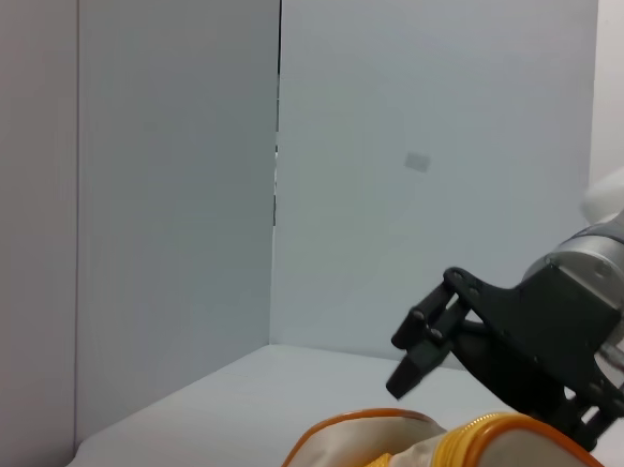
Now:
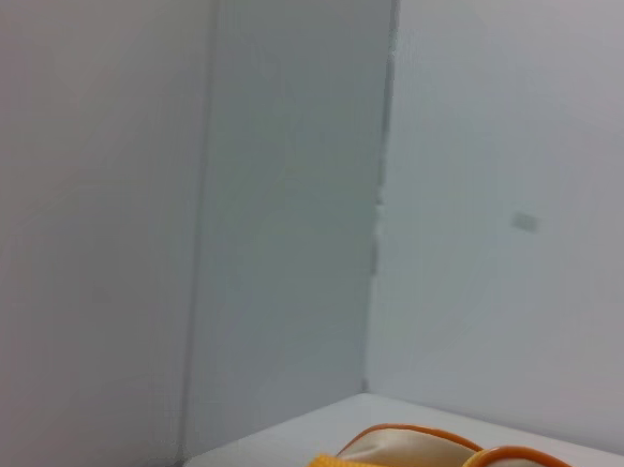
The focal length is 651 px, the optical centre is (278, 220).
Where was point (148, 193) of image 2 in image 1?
[9, 159]
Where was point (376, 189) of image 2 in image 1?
[270, 137]
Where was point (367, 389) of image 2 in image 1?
[273, 339]
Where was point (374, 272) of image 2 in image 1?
[273, 222]
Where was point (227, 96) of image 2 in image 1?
[95, 45]
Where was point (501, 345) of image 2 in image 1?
[399, 285]
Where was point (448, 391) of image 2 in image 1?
[352, 334]
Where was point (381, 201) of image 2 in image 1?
[275, 150]
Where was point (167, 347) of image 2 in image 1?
[50, 326]
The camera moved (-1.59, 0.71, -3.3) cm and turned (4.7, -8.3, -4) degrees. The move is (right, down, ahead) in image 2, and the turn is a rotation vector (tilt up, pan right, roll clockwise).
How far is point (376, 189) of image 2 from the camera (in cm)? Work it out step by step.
Same point in image 1: (270, 137)
Lens distortion: small
With the camera's turn undone = (270, 137) rotated by (-4.7, 8.3, 4) degrees = (368, 193)
Disparity in x = 368 - 376 = -8 px, too small to triangulate
Depth by eye ≈ 94.6 cm
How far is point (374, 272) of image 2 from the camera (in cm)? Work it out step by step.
Same point in image 1: (273, 222)
Lens distortion: small
With the camera's turn undone = (273, 222) rotated by (-4.7, 8.3, 4) degrees = (366, 279)
Disparity in x = 366 - 374 = -8 px, too small to triangulate
Depth by eye ≈ 95.6 cm
